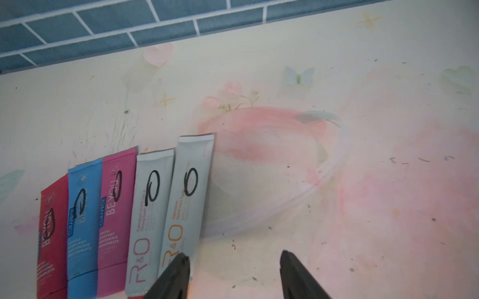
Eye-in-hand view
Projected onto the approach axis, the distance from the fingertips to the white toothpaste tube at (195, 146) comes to 13.1cm.
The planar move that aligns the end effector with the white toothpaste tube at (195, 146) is 5.1cm to the left and 0.2cm up.
